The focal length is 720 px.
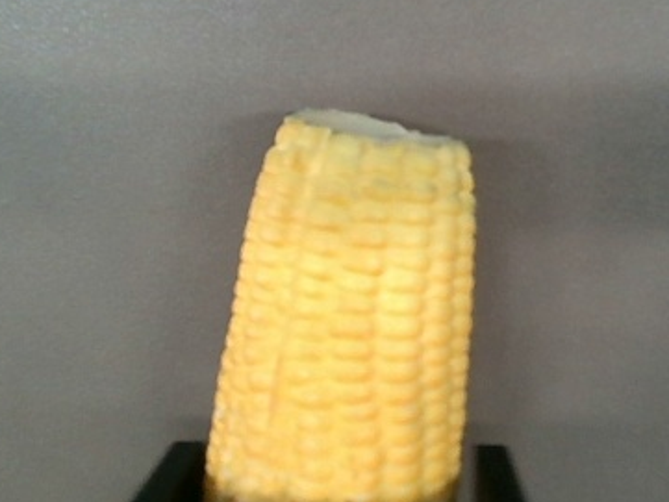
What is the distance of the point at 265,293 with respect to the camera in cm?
12.2

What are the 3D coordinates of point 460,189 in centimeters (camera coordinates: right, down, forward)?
(2.2, -1.0, 12.1)

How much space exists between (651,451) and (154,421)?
0.115 metres

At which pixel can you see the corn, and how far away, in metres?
(353, 345), 0.117 metres

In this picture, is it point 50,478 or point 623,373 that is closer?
point 623,373

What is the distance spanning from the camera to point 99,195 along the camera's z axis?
0.527 ft

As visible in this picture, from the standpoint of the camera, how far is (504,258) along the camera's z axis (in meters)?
0.153

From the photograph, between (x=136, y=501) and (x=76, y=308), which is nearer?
(x=136, y=501)

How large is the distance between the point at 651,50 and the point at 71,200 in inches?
4.99

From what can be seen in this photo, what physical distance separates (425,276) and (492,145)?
0.140 ft

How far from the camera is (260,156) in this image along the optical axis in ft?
0.504

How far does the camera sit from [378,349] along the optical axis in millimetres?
117

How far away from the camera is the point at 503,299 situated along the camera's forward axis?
0.155m

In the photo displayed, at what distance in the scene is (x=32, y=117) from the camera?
158 millimetres

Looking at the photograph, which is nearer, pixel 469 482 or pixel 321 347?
pixel 321 347

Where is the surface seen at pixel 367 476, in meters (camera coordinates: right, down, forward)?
(0.006, 0.037, 0.120)

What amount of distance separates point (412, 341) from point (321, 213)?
0.026 metres

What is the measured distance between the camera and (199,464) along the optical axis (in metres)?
0.154
